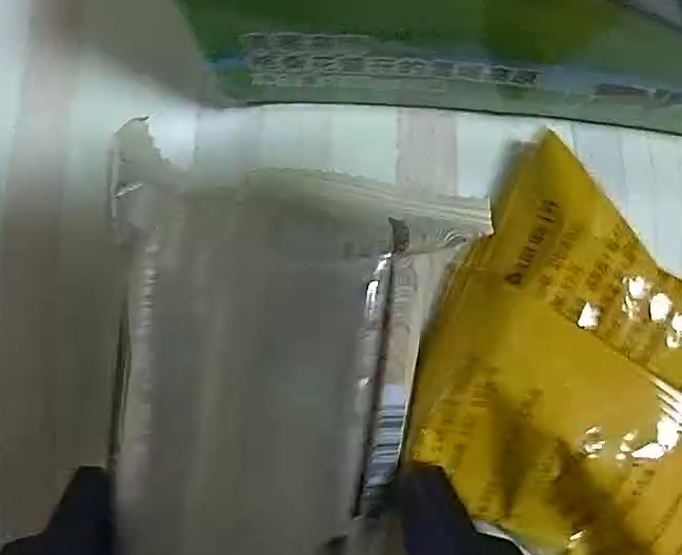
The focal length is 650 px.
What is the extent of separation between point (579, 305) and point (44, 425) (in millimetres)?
112

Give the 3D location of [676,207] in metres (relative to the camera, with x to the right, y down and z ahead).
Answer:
(0.076, -0.016, 0.133)

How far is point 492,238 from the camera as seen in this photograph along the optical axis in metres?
0.120

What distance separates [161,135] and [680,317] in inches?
4.46

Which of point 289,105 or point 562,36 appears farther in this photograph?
point 289,105

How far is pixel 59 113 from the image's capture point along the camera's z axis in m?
0.134

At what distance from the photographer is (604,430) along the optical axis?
0.113 meters

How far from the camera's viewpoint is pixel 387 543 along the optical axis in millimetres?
114

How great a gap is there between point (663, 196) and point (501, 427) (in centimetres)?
6.5

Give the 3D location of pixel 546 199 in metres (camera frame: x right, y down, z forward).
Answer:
(0.039, -0.015, 0.119)

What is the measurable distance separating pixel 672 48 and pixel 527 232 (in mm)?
44

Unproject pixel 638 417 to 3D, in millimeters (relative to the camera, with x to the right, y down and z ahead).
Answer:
(58, 26, 115)

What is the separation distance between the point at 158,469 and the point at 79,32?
0.336 feet

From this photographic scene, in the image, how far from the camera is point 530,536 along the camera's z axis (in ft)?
0.382

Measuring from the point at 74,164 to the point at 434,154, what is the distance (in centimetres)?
7.8

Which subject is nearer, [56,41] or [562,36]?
[562,36]

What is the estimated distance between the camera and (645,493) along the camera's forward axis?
0.369ft

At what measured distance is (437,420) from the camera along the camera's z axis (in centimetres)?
11.6

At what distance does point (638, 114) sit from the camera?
0.127m

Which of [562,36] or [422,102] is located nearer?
[562,36]

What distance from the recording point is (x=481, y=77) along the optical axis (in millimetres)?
118
